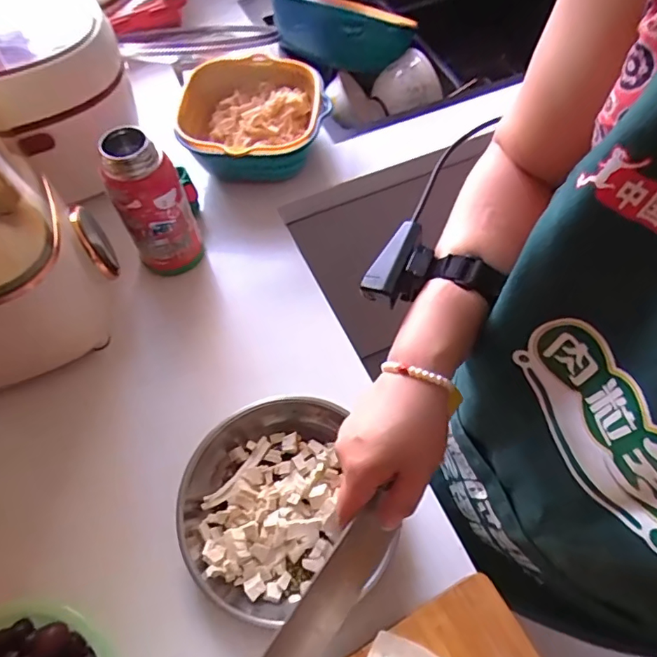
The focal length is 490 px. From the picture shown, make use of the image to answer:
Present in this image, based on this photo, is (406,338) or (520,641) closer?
(406,338)

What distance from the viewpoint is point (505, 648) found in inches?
16.85

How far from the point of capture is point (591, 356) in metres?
0.310

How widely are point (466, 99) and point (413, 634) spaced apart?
2.635ft

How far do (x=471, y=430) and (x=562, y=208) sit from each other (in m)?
0.243

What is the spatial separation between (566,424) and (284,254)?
577 mm

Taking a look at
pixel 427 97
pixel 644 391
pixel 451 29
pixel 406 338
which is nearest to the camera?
pixel 644 391

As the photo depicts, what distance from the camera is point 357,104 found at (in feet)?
2.918

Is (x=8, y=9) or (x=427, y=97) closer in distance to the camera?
(x=8, y=9)

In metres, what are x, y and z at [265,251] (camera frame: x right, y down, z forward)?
(-0.104, -0.126, 0.805)

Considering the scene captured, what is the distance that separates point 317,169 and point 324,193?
0.162 feet

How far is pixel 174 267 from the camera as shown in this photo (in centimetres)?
64.1

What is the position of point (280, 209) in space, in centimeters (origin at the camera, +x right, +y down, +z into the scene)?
(-7.2, -17.8, 74.1)

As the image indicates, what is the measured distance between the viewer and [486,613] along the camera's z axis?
0.442 m

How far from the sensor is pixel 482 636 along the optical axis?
1.417ft

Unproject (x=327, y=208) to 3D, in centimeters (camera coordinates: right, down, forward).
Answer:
(-0.2, -19.0, 78.6)

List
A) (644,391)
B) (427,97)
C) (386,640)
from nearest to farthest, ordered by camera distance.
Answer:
(644,391)
(386,640)
(427,97)

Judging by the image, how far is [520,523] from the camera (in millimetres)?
422

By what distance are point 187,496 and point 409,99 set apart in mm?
754

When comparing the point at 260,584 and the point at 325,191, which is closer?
the point at 260,584

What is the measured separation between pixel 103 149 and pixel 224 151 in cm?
18.9

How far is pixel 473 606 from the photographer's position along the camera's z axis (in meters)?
0.445

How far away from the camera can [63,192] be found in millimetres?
655
